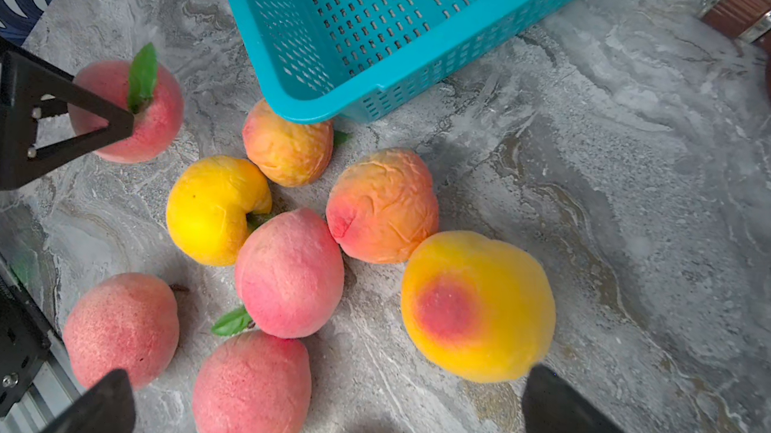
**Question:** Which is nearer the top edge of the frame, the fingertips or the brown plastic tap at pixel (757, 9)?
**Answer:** the brown plastic tap at pixel (757, 9)

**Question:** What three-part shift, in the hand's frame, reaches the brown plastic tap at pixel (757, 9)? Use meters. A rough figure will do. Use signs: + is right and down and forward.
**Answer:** (+0.24, -0.06, +0.18)

